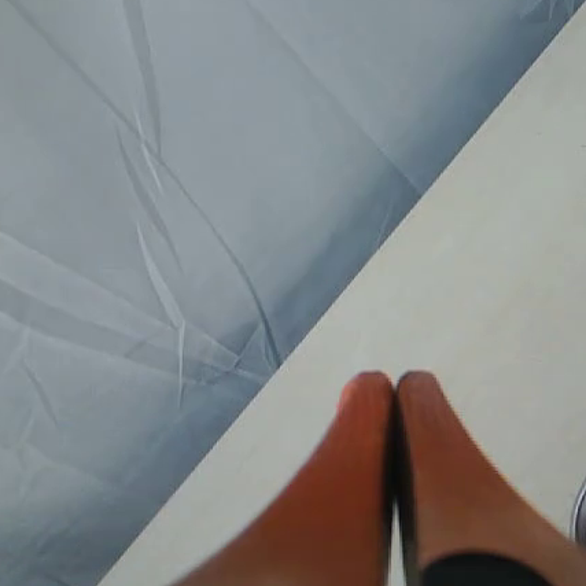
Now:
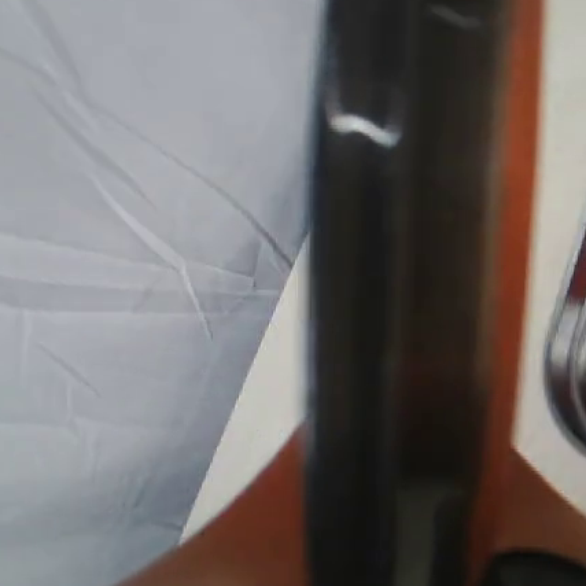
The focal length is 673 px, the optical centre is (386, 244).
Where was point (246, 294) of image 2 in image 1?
[227, 370]
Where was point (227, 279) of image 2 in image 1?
[216, 351]
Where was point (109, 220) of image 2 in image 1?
[137, 267]
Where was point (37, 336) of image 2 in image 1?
[27, 358]
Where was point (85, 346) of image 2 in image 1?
[65, 380]
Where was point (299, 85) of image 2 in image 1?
[340, 198]
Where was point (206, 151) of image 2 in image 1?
[244, 231]
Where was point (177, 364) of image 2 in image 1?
[140, 421]
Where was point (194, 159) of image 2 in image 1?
[231, 235]
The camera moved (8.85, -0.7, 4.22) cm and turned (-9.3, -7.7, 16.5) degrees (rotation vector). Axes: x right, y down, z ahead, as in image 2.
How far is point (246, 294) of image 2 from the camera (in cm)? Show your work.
Match in image 1: (227, 370)
Lens distortion: small
Without the rotation = (227, 370) rotated by (9.3, 7.7, -16.5) degrees = (346, 285)
Shift in x = 346 - 246 = 100 px
Pixels from centre = 346 - 386 = -40 px
Depth = (focal length · move right - pixels from centre · move ahead) / shift = (673 · 8.85 - (-40) · 4.22) / 100 = (5956.05 - (-168.8)) / 100 = 6124.85 / 100 = 61.2 cm
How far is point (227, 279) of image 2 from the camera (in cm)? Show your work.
Match in image 1: (216, 351)
Lens distortion: small
Without the rotation = (216, 351) rotated by (9.3, 7.7, -16.5) degrees = (331, 270)
Shift in x = 331 - 227 = 104 px
Pixels from centre = 331 - 386 = -55 px
Depth = (focal length · move right - pixels from centre · move ahead) / shift = (673 · 8.85 - (-55) · 4.22) / 104 = (5956.05 - (-232.1)) / 104 = 6188.15 / 104 = 59.5 cm
